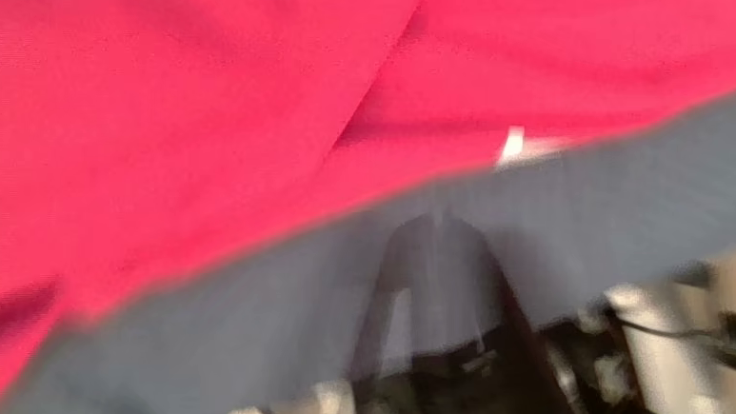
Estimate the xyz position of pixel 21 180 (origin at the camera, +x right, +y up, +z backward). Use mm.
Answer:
(-86, 6, -156)

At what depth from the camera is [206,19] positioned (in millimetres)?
160

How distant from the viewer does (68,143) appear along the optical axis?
0.157 meters

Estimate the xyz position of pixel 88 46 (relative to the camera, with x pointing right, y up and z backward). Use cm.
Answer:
(-6.8, 3.9, -15.5)

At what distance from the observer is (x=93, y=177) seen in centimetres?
16.0

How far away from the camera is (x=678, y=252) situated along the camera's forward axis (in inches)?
10.38

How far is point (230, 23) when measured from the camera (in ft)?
0.525

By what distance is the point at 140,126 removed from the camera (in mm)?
160

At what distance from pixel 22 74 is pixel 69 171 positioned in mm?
25

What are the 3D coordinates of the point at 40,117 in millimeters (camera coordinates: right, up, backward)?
(-80, 22, -154)

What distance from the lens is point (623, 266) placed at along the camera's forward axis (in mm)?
257

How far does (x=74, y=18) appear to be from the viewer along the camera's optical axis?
15.4cm

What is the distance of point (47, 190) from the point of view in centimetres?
15.8
